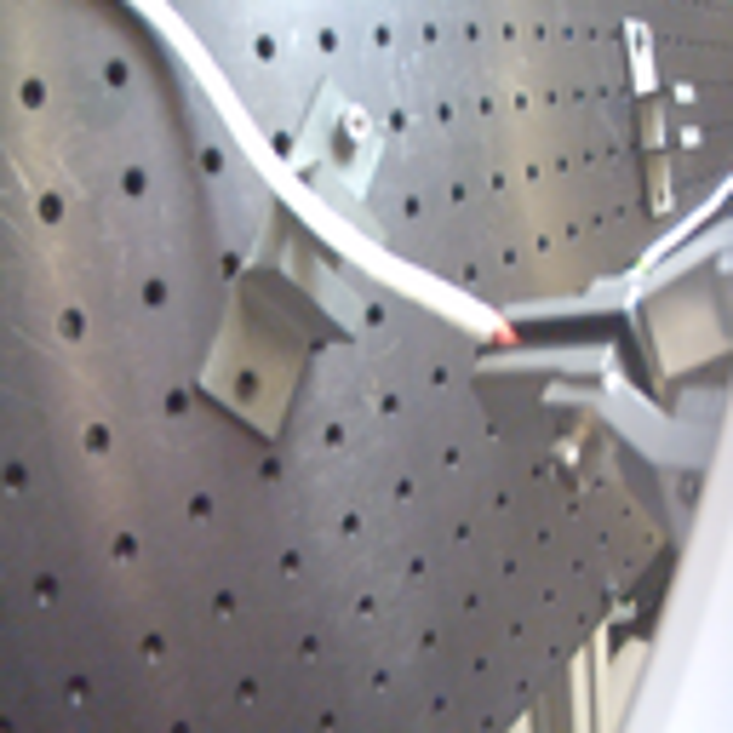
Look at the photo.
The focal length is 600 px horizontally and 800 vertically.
Q: Check whether the distance from the camera to the spot at x=386, y=100 exceeds 9 cm.
1: No
2: Yes
A: 2: Yes
Q: Which is closer to the camera if you compare the spot at x=495, y=117 and the spot at x=214, y=214?
1: the spot at x=214, y=214
2: the spot at x=495, y=117
A: 1: the spot at x=214, y=214
Q: Out of the spot at x=111, y=272 and the spot at x=535, y=226, which is closer in?
1: the spot at x=535, y=226
2: the spot at x=111, y=272
A: 2: the spot at x=111, y=272
Q: Determine the distance from the spot at x=495, y=117 to the spot at x=386, y=100.
1: 8.6 cm
2: 3.9 cm
3: 2.6 cm
4: 5.8 cm
A: 4: 5.8 cm
Q: The spot at x=214, y=214 is how far from the spot at x=535, y=226?
1: 29.1 cm
2: 14.8 cm
3: 57.0 cm
4: 7.5 cm
A: 2: 14.8 cm
Q: distance from the spot at x=111, y=272 to the spot at x=37, y=655?
1: 8.3 cm
2: 0.8 cm
3: 3.8 cm
4: 1.8 cm
A: 1: 8.3 cm
Q: Range to the spot at x=586, y=672?
1: 32.8 cm
2: 7.2 cm
3: 3.4 cm
4: 15.3 cm
A: 1: 32.8 cm
